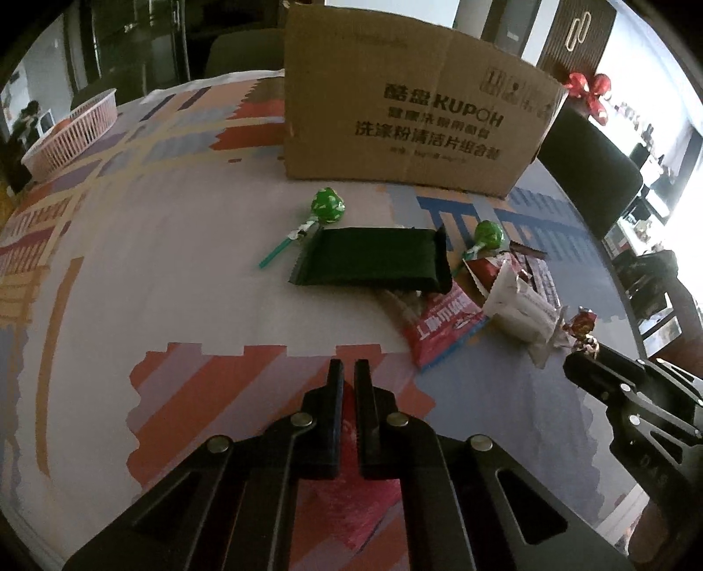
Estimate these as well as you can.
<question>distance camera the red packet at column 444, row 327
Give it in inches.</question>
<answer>~5.8 inches</answer>
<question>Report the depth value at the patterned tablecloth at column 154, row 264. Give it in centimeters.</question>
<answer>~16.1 centimeters</answer>
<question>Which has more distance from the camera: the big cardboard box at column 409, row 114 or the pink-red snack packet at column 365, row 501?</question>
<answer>The big cardboard box</answer>
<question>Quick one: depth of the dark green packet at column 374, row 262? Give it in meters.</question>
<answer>~0.152 meters</answer>
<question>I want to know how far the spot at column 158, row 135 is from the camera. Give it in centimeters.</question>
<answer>~25.8 centimeters</answer>
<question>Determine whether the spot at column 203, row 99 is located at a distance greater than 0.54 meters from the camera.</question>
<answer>No</answer>
